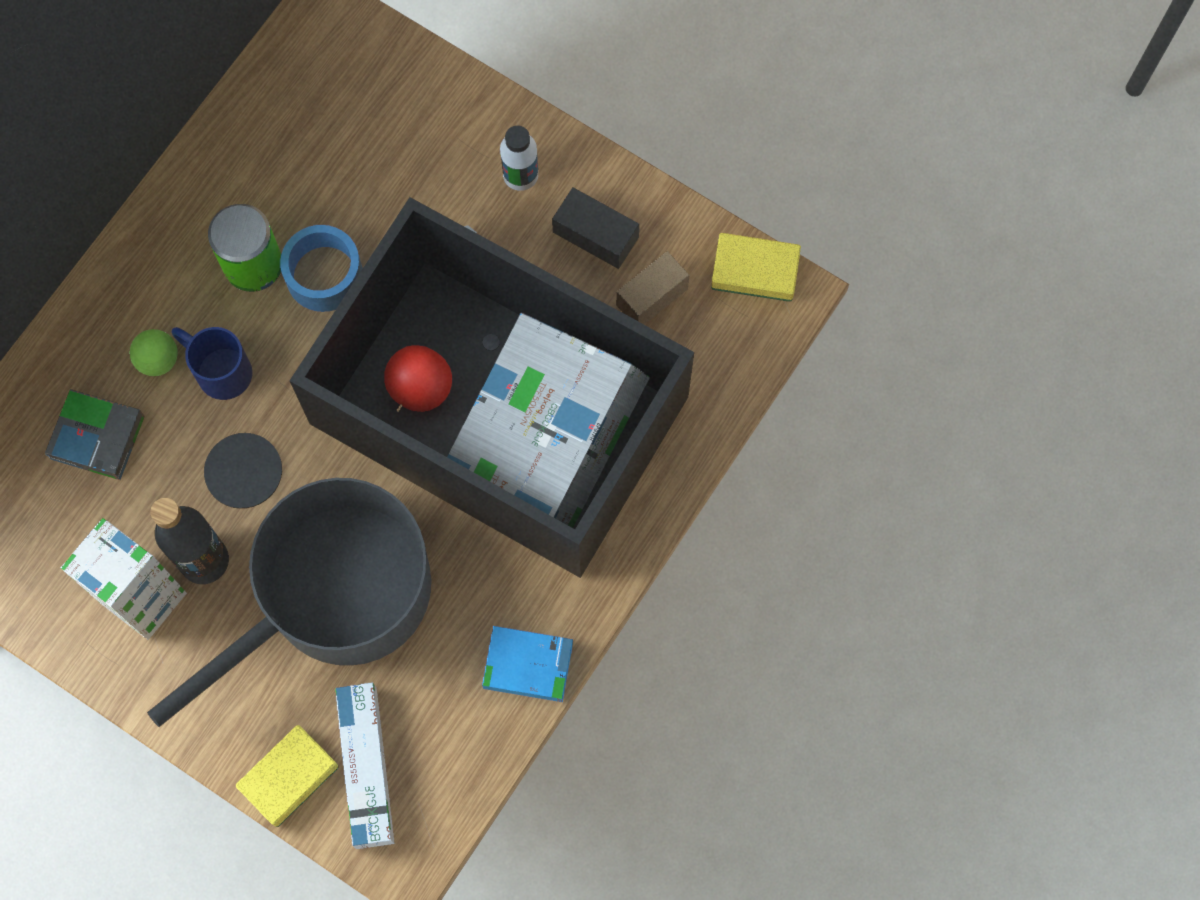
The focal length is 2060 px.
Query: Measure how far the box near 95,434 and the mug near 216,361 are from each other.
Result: roughly 0.17 m
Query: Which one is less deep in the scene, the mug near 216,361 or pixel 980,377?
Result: the mug near 216,361
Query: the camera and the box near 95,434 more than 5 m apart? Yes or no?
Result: no
